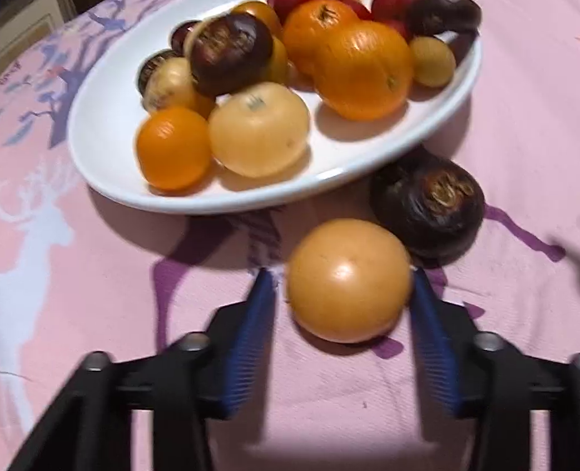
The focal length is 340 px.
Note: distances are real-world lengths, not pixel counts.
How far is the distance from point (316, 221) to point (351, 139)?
0.04 metres

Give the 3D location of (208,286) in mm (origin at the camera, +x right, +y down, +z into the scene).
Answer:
(-34, 22, 140)

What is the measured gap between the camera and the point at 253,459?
103 millimetres

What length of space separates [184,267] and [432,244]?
0.335ft

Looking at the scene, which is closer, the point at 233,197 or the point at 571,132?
the point at 233,197

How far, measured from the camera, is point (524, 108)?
153mm

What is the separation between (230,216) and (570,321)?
0.15 m

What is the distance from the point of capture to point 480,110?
0.16 meters

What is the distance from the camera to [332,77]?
131 millimetres

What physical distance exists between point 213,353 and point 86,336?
96 millimetres

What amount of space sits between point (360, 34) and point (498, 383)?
0.14 metres

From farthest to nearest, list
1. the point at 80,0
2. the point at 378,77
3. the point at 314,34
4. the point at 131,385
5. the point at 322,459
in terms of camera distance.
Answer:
the point at 80,0
the point at 314,34
the point at 378,77
the point at 322,459
the point at 131,385

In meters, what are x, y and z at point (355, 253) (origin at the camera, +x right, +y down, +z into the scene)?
(0.020, 0.006, 0.105)

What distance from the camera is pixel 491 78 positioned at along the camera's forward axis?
0.555 ft

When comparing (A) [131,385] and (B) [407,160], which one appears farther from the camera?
(B) [407,160]

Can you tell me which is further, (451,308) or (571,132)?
(571,132)

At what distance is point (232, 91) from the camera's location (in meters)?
0.14

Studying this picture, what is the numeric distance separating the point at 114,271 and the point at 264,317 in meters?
0.09

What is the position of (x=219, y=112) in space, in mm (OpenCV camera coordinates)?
(-30, -49, 131)

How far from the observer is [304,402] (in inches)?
4.38

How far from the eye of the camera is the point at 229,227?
0.15m

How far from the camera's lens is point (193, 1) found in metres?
0.24

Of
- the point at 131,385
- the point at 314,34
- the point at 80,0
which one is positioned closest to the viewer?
the point at 131,385
